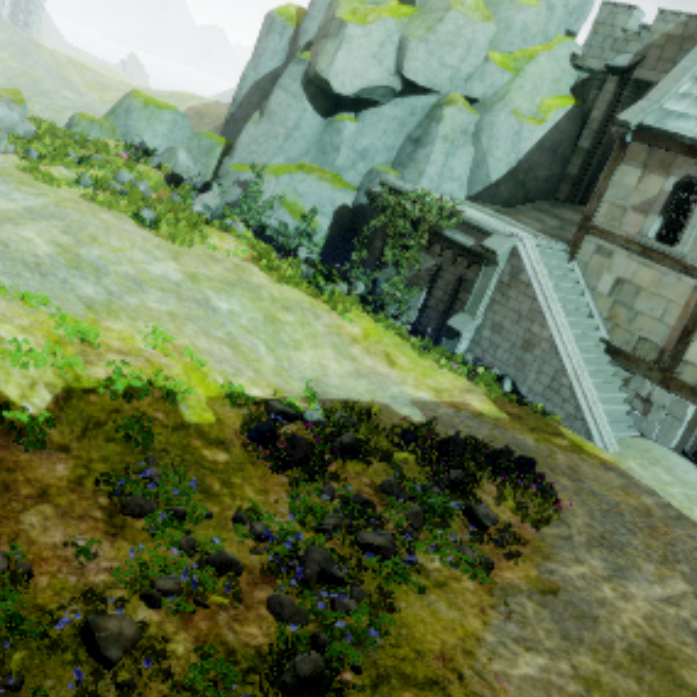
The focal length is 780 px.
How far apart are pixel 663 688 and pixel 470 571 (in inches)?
112

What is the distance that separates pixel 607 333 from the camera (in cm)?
2333

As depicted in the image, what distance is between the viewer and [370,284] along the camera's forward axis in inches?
1032

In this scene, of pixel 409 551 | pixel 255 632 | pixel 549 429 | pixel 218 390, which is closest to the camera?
pixel 255 632

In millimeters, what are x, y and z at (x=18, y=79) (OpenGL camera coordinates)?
(-27558, 22459, -60782)

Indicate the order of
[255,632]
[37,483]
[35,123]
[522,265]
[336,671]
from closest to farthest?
[336,671] < [255,632] < [37,483] < [522,265] < [35,123]

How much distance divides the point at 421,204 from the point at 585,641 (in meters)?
15.0

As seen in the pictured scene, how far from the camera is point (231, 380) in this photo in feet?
50.8

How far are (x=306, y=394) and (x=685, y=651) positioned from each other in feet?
26.4

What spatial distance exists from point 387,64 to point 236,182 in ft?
21.7

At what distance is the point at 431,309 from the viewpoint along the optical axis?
2454 centimetres

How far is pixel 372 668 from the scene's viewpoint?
957 cm

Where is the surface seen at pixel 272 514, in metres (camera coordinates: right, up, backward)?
(-1.19, -2.43, -11.66)

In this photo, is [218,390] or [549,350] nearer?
[218,390]

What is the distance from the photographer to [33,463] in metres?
10.2

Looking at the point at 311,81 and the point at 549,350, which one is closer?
the point at 549,350

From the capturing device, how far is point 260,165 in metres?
27.9

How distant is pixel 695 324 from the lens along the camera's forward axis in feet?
71.0

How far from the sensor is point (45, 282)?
1429 centimetres

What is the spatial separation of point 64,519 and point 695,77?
20991mm

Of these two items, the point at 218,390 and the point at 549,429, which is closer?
the point at 218,390

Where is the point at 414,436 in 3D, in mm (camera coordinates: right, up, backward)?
(1176, -1682, -15764)

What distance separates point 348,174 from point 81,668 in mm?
23058
